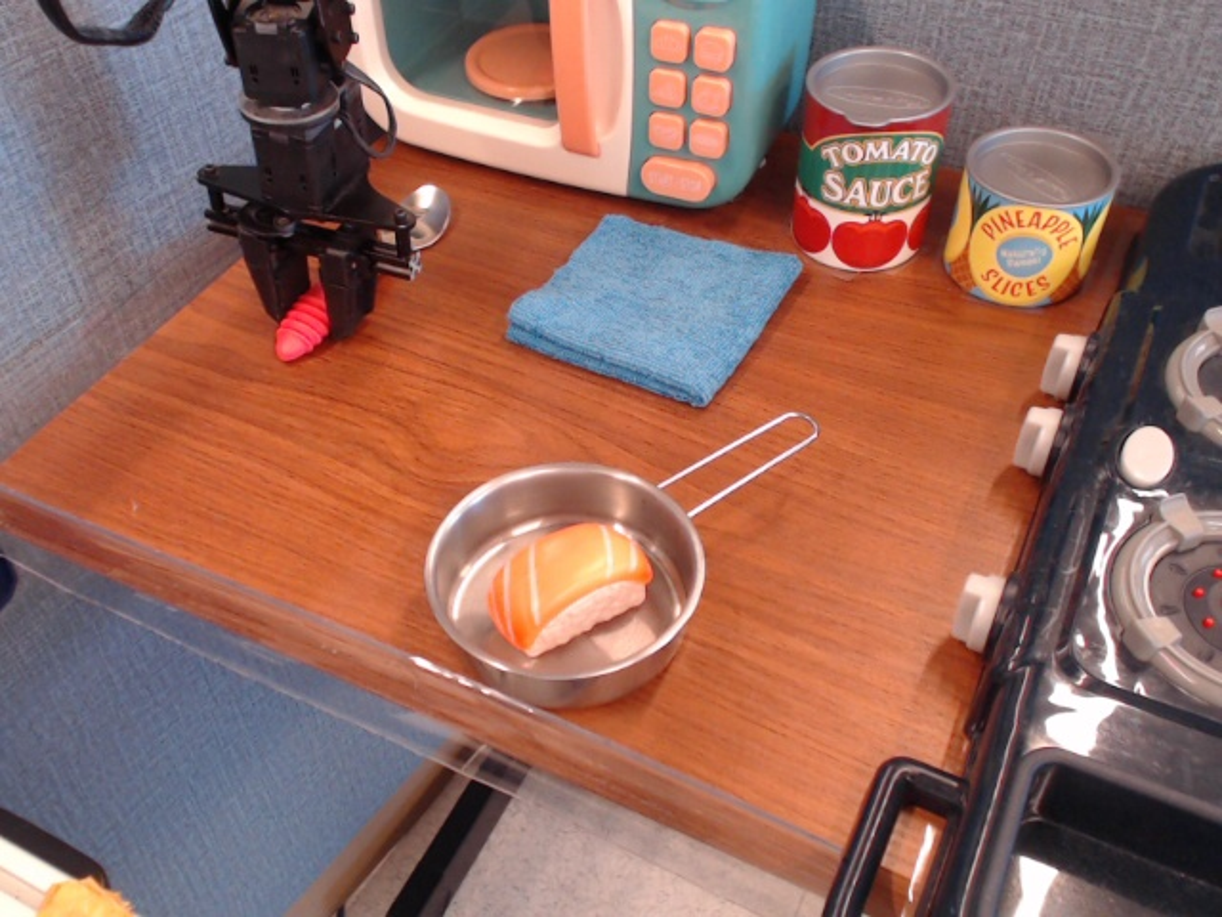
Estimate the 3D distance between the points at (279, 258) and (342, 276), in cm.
4.0
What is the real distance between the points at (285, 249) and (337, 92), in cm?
8.4
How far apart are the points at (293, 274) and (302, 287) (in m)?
0.013
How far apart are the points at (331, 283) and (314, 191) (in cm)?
4.4
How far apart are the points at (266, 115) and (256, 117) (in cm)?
0.4
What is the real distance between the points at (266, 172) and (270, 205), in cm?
1.6
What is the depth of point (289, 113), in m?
0.460
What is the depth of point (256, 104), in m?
0.460
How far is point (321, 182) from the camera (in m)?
0.484
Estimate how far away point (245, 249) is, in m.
0.514
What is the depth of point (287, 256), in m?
0.533
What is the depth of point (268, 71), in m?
0.450
